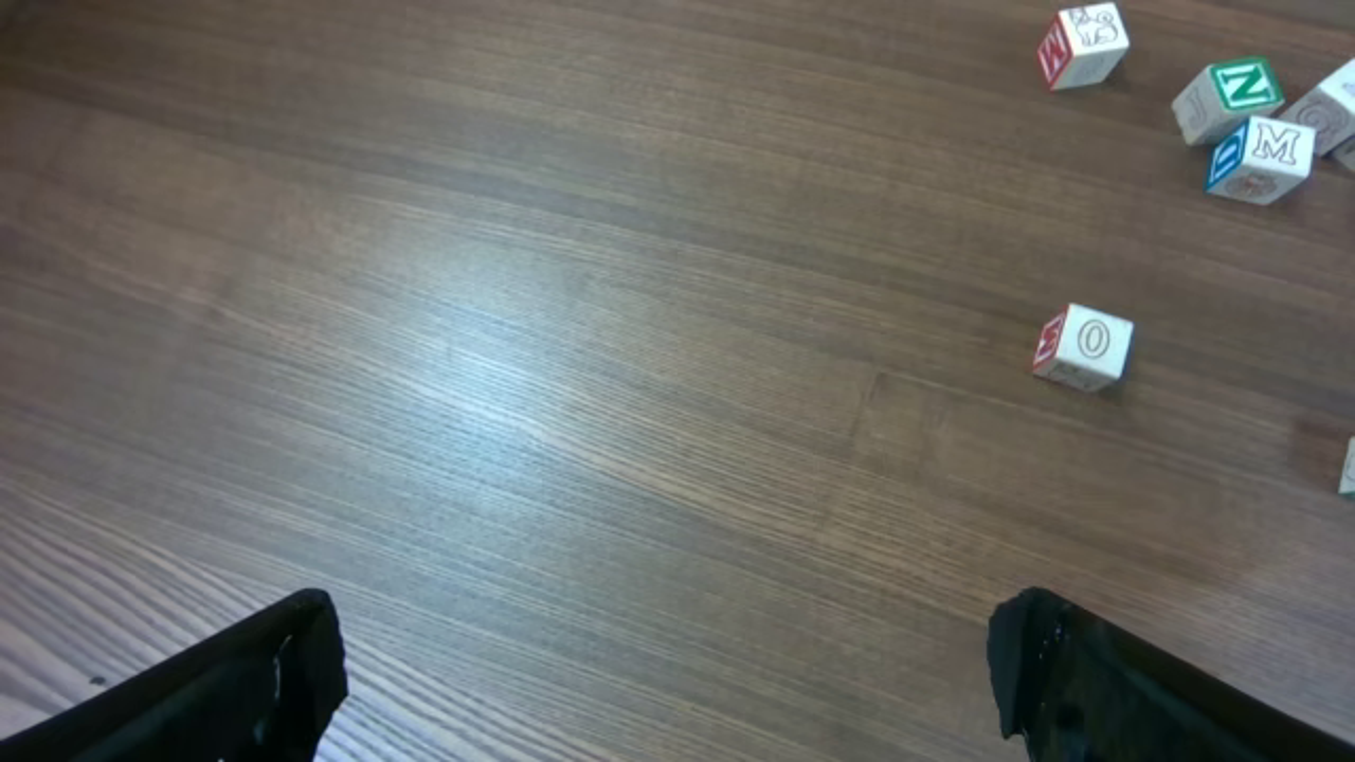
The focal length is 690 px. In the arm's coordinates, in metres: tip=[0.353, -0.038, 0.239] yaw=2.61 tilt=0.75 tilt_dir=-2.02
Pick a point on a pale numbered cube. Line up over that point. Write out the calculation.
Pale numbered cube: pixel (1262, 155)
Where the gripper would land: (714, 601)
Gap right in the image ≈ 0.286 m
Gap up in the image ≈ 0.223 m
Image right, in the arm's axes = (cos(yaw), sin(yaw)) = (cos(2.61), sin(2.61)) = (-0.862, 0.507)
Image up, in the arm's axes = (-sin(yaw), cos(yaw)) = (-0.507, -0.862)
Move = gap right × image right + gap up × image up = 0.286 × (-0.862, 0.507) + 0.223 × (-0.507, -0.862) = (-0.360, -0.047) m
Goal = tip + move = (0.353, -0.038) + (-0.360, -0.047) = (-0.007, -0.085) m
Distance to move = √((-0.360)² + (-0.047)²) = 0.363 m
Lined up before the move (within 0.02 m)? 0.363 ≥ 0.02, so no
